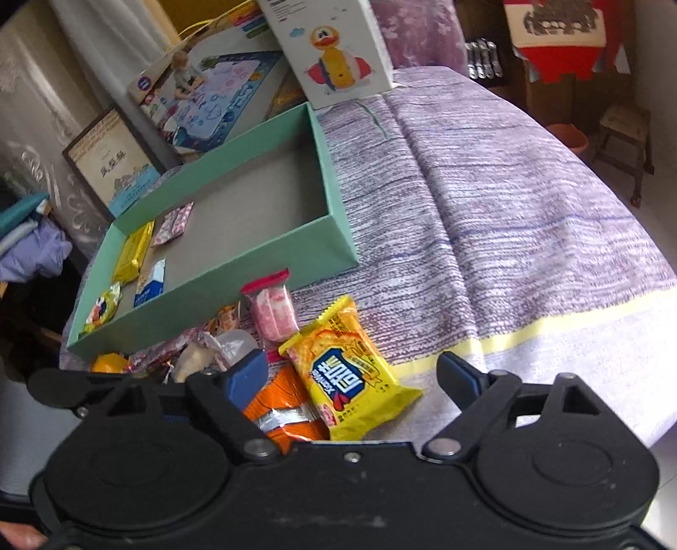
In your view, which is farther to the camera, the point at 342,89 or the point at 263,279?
the point at 342,89

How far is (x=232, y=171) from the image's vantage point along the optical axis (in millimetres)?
400

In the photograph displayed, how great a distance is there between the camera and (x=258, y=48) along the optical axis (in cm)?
41.2

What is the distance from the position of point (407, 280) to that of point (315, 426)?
0.386 ft

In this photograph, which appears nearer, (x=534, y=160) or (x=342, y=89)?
(x=534, y=160)

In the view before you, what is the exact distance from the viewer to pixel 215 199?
39.8cm

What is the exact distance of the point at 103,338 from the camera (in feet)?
0.860

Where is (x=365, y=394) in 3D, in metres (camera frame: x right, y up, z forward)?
(0.008, -0.065, 0.168)

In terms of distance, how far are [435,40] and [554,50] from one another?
0.401 m

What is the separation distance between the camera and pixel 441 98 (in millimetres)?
381

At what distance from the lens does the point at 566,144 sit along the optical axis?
78.4cm

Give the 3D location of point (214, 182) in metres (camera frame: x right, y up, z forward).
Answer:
(-0.194, 0.137, 0.406)

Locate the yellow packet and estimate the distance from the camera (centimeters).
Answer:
(347, 371), 17.9 centimeters

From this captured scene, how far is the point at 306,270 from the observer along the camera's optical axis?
0.790 feet

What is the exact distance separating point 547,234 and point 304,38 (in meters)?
0.418

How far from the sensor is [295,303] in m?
0.250

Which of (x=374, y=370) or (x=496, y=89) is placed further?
(x=496, y=89)

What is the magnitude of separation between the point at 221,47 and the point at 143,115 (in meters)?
0.221
